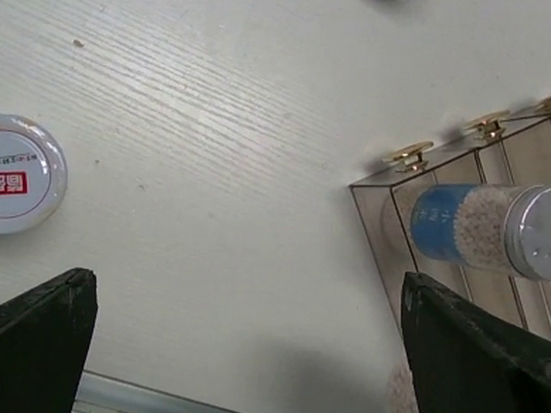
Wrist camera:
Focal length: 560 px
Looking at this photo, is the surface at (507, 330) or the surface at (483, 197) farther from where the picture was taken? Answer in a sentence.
The surface at (483, 197), it's more distant.
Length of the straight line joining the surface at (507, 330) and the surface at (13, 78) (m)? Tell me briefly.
About 0.352 m.
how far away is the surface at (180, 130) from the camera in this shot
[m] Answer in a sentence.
The camera is 0.400 m from the surface at (180, 130).
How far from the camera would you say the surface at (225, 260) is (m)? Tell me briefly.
Estimated at 0.416 m.
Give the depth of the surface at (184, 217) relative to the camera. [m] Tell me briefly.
Depth: 0.403 m.
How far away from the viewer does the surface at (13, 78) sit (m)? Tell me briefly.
About 0.360 m from the camera.
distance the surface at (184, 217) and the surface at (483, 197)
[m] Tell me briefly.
About 0.205 m apart.
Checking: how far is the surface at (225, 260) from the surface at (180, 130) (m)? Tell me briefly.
Looks like 0.101 m.
